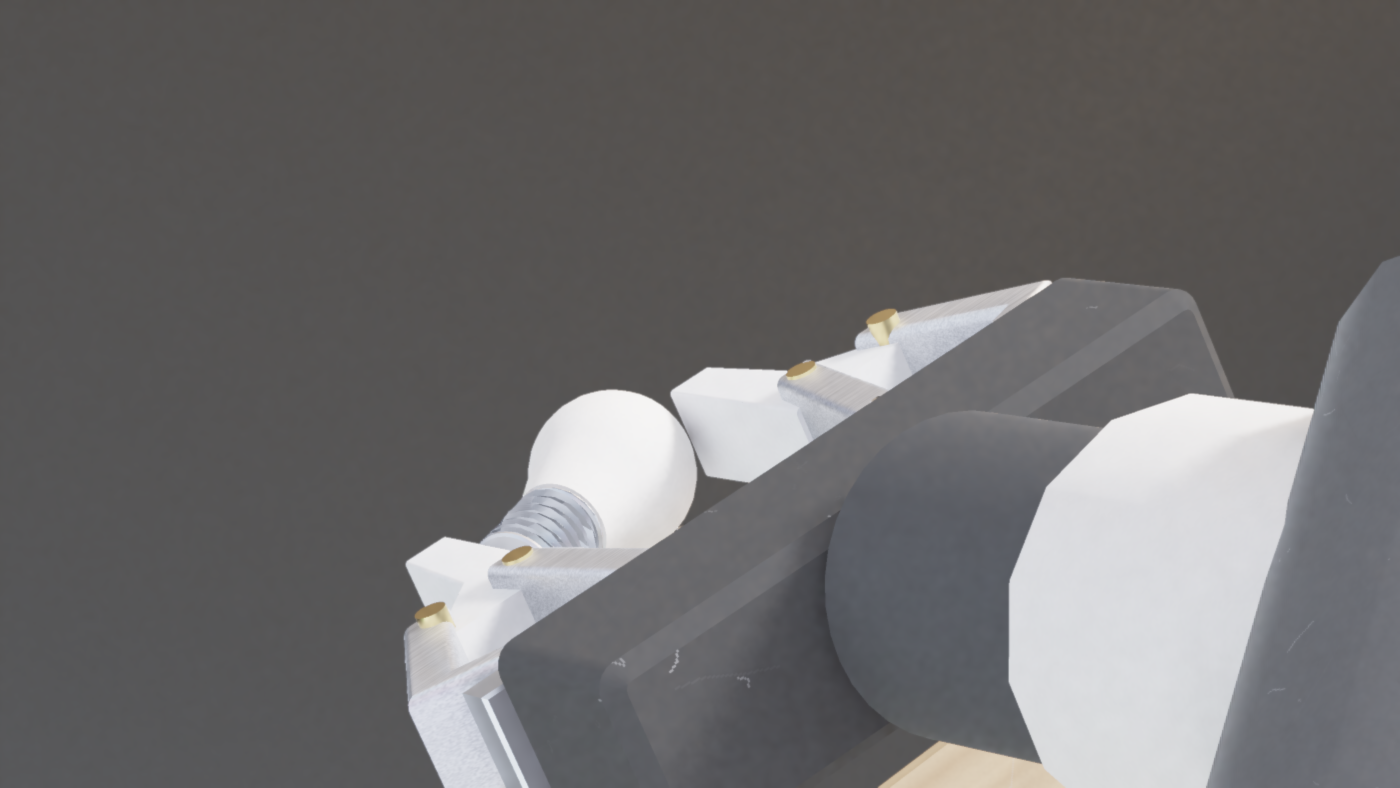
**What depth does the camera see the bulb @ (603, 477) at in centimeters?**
around 82.1cm

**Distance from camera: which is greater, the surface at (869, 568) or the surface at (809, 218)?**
the surface at (809, 218)

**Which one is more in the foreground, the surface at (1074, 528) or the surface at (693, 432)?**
the surface at (1074, 528)

